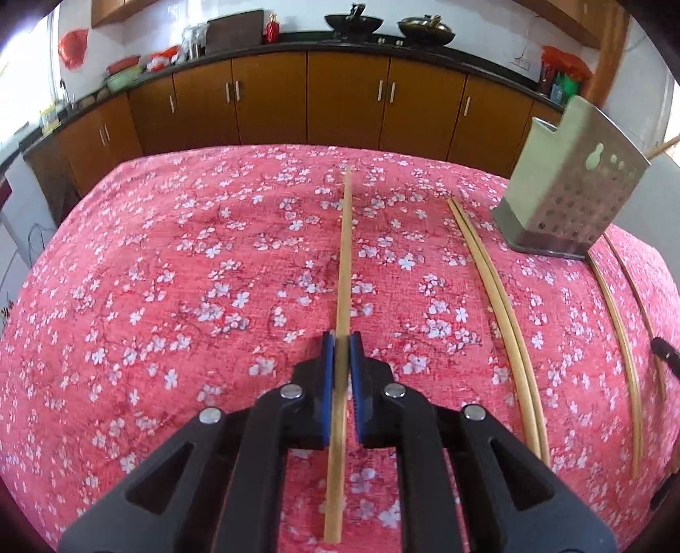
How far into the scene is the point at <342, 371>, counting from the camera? Looks like 4.5 in.
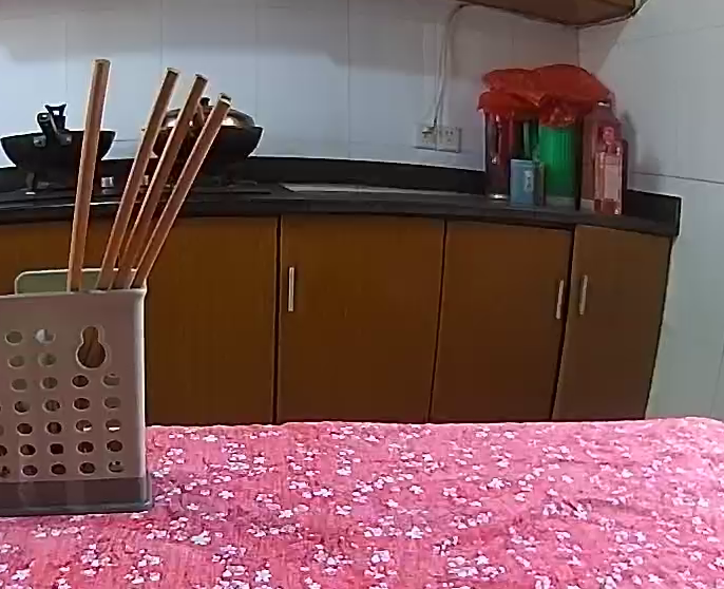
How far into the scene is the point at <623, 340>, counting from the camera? Looks like 71.5 in.
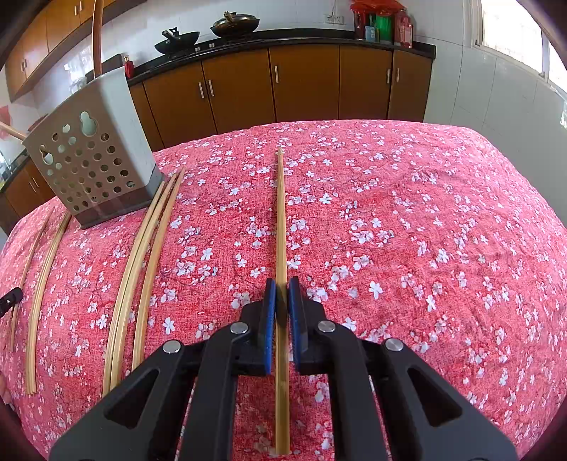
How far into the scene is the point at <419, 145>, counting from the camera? Looks like 9.5 in.
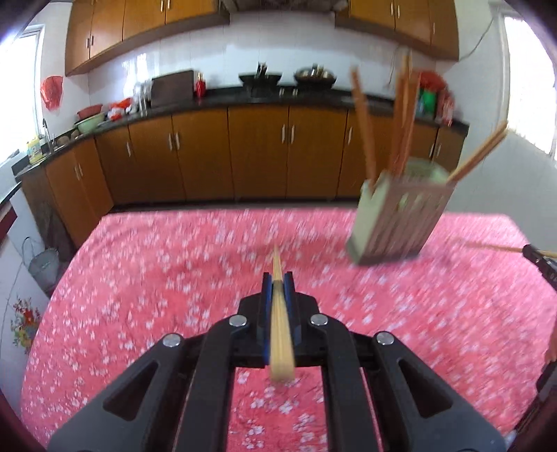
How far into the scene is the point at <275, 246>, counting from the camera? Looks like 12.8 in.
